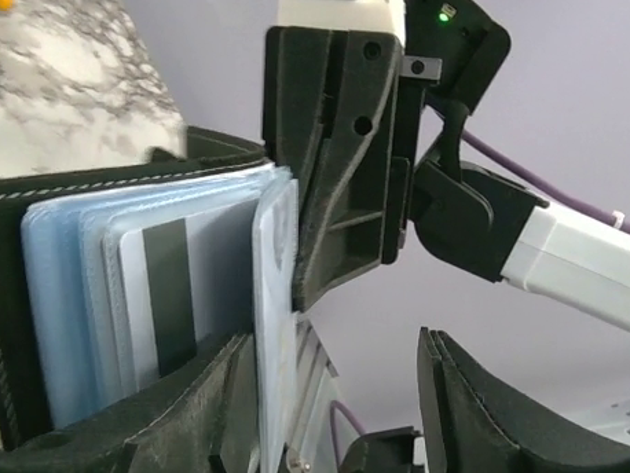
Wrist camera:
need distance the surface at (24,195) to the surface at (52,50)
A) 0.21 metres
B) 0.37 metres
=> B)
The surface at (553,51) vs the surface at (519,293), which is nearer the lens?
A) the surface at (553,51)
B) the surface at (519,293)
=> A)
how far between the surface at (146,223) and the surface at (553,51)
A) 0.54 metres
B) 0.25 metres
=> A)
